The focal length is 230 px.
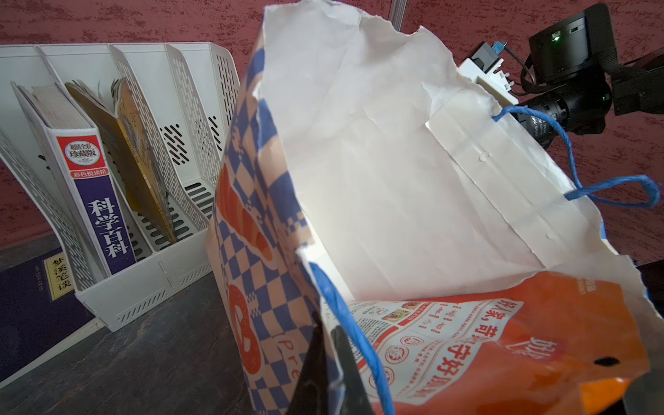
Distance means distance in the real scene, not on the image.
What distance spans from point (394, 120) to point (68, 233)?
47.6 cm

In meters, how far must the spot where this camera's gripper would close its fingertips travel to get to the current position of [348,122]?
0.19

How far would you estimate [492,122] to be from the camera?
0.718 feet

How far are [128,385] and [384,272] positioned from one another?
33.7 cm

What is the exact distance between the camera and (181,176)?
0.54 m

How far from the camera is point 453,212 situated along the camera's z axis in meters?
0.24

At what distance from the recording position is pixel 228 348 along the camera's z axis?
323 mm

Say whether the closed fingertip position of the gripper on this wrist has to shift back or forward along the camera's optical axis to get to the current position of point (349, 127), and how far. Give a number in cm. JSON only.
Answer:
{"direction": "forward", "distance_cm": 14.7}

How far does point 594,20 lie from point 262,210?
407 mm

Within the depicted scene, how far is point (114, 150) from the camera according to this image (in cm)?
32.9

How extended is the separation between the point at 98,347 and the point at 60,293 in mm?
109

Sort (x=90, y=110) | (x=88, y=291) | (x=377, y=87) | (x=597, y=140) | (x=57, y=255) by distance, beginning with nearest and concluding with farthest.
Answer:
(x=377, y=87) < (x=88, y=291) < (x=90, y=110) < (x=57, y=255) < (x=597, y=140)

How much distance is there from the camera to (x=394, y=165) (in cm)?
25.8

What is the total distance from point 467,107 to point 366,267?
0.19 metres

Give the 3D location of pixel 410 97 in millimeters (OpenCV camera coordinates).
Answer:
(76, -96, 219)

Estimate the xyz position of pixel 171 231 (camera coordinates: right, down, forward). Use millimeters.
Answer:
(-272, 41, 402)

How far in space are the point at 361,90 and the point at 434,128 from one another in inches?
3.43

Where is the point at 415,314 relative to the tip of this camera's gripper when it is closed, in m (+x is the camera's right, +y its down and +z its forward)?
(0.075, 0.039, 0.109)

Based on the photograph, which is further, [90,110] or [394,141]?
[90,110]

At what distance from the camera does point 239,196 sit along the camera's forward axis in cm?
11.0

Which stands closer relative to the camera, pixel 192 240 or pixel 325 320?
pixel 325 320

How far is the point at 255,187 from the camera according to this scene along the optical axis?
0.10 metres

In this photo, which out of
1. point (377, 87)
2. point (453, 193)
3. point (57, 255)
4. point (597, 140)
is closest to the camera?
point (377, 87)

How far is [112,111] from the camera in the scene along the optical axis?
381 mm

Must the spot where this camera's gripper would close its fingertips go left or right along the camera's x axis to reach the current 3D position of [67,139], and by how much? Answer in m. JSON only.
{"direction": "left", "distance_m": 0.240}

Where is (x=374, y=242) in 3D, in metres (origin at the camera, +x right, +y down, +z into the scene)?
(0.055, 0.042, 0.285)
